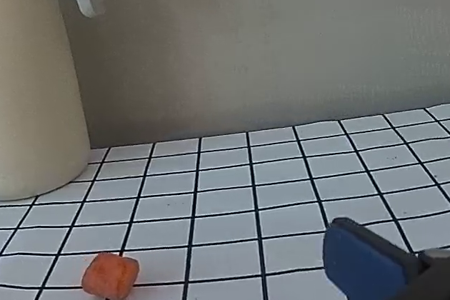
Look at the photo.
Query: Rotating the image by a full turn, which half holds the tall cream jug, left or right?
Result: left
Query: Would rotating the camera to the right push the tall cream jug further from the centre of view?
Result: yes
